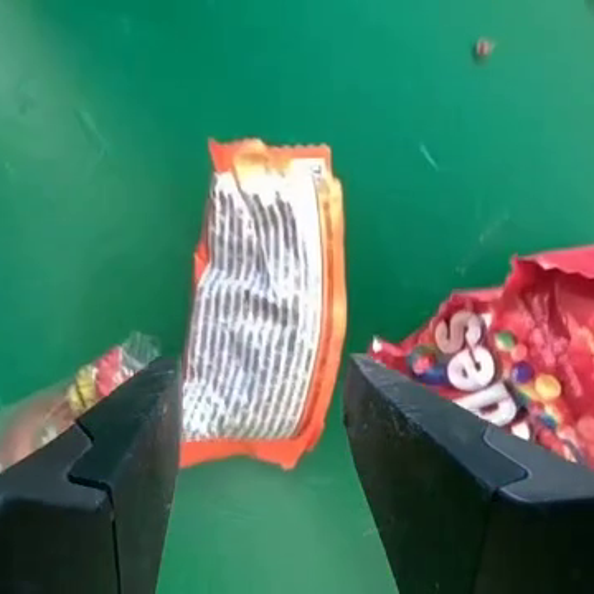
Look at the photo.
1. In this picture, how far from the camera is the red candy packet at (558,372)?
Options: 28 centimetres | 18 centimetres | 8 centimetres | 12 centimetres
12 centimetres
2. What width must the gripper clear to close on the orange-edged candy packet at (266,314)?
Options: 6 centimetres | 10 centimetres | 17 centimetres | 4 centimetres
4 centimetres
3. Find the depth of the orange-edged candy packet at (266,314).
Options: 6 centimetres | 12 centimetres
12 centimetres
4. Estimate the physical length of the orange-edged candy packet at (266,314) from the picture.
Options: 8 centimetres | 4 centimetres
8 centimetres
